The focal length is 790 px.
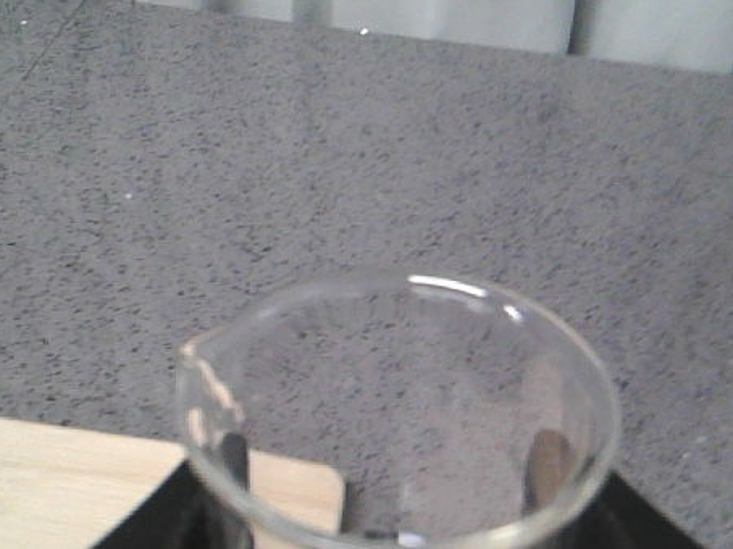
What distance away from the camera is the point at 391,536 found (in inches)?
11.25

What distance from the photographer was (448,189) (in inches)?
16.64

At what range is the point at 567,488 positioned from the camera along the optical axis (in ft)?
0.318

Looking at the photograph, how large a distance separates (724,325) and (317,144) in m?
0.231

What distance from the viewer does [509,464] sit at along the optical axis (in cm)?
30.3

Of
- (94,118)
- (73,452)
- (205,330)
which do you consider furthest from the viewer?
(94,118)

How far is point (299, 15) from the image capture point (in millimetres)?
547

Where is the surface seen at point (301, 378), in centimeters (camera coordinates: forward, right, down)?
(33.1, -2.7, 4.3)

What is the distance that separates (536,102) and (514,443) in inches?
9.71

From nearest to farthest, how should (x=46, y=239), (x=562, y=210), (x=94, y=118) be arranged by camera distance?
(x=46, y=239) → (x=562, y=210) → (x=94, y=118)

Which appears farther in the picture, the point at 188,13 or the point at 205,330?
the point at 188,13

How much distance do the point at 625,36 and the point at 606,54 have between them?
1.7 cm

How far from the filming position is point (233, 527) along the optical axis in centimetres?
10.4

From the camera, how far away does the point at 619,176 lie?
43.7cm

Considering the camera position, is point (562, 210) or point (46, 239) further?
point (562, 210)

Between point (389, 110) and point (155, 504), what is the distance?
15.76 inches

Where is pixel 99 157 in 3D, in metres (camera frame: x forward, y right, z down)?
(0.427, -0.141, -0.062)

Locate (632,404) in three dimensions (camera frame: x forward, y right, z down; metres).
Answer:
(0.331, 0.112, 0.055)

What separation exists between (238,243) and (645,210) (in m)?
0.214

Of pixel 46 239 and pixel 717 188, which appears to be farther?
pixel 717 188

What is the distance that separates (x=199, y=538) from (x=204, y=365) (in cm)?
24.4

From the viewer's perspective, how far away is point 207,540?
0.306 ft

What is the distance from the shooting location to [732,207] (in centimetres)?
42.3
